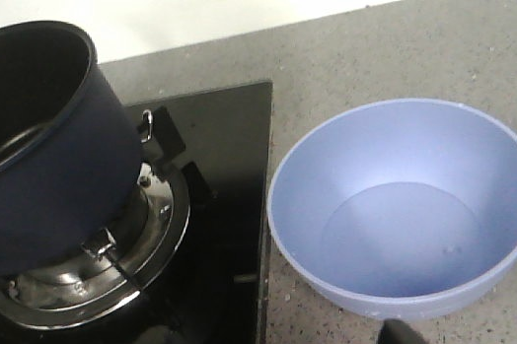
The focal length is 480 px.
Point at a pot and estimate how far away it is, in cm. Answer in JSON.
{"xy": [51, 152], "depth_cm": 26.6}
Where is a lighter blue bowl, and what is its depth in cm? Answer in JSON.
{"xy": [405, 204], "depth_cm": 33.9}
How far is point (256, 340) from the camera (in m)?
0.315
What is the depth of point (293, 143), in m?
0.422
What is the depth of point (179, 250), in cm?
37.6
